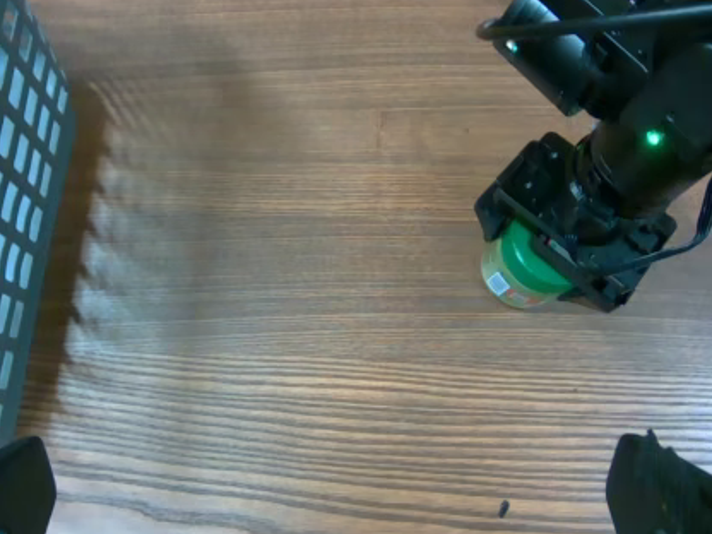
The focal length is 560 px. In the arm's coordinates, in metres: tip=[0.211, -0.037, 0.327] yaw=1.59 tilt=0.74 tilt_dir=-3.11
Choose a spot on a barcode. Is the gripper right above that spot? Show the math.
Barcode: pixel (497, 284)
Going straight down, the gripper lands at: (332, 439)
Offset right in the image ~ 0.125 m
Offset up in the image ~ 0.116 m
Image right, in the arm's axes = (cos(yaw), sin(yaw)) = (cos(1.59), sin(1.59)) = (-0.019, 1.000)
Image up, in the arm's axes = (-sin(yaw), cos(yaw)) = (-1.000, -0.019)
Move = offset right * image right + offset up * image up = 0.125 * (-0.019, 1.000) + 0.116 * (-1.000, -0.019) = (-0.118, 0.123) m
New position = tip + move = (0.211, -0.037) + (-0.118, 0.123) = (0.093, 0.086) m
Length of the move = sqrt((-0.118)**2 + 0.123**2) = 0.170 m
Lined up (within 0.02 m)? 0.170 >= 0.02, so no
